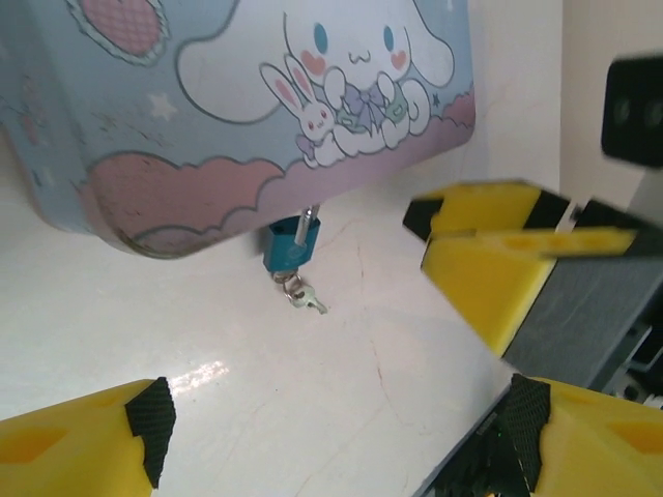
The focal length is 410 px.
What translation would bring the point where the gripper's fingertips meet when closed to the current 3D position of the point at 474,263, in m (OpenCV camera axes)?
(0.045, -0.029, 0.040)

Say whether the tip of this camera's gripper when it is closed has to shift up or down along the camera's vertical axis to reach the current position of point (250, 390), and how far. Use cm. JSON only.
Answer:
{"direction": "down", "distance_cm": 3.6}

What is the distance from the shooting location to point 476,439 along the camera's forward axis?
0.403 meters

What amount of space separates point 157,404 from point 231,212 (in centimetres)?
4.5

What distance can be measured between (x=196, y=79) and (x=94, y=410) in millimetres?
70

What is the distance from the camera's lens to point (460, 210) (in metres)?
0.189

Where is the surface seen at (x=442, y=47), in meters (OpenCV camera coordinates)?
(0.044, -0.080, 0.161)

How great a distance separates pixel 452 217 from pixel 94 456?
16.3 centimetres

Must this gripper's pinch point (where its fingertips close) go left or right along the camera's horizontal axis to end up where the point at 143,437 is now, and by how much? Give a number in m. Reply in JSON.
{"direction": "left", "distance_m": 0.040}

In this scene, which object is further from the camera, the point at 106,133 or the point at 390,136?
the point at 390,136

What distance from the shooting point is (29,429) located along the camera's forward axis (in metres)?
0.071

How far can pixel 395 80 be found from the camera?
0.141m

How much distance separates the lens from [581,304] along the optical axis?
0.399ft

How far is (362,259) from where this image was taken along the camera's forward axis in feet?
0.832

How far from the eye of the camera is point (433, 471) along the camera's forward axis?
1.151 feet

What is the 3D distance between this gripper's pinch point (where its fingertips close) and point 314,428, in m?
0.158

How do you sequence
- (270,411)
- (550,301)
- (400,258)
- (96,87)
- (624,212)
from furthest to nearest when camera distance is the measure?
(400,258) > (270,411) > (624,212) > (550,301) > (96,87)

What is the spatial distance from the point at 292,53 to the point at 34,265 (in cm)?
10.6

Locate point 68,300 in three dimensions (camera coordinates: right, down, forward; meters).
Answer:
(-0.091, 0.019, 0.139)

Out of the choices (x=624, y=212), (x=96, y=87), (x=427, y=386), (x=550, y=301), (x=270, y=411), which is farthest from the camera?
(x=427, y=386)

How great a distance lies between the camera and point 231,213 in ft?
0.317

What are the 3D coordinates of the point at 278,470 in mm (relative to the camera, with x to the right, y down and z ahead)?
(-29, 120, 217)

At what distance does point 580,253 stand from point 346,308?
0.468ft

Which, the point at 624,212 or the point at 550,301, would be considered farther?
the point at 624,212

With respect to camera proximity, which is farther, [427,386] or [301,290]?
[427,386]

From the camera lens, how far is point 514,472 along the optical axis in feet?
1.260

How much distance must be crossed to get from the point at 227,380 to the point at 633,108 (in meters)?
0.209
